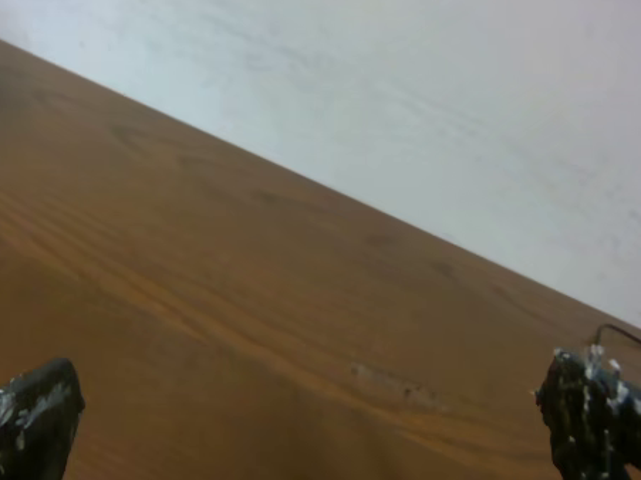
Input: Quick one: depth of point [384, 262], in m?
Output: About 0.514 m
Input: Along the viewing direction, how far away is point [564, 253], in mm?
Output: About 605 mm
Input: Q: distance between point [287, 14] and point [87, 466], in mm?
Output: About 509 mm
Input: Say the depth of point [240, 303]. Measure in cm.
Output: About 37.2 cm
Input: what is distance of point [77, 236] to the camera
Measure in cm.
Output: About 36.5 cm
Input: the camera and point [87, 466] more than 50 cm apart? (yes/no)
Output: No
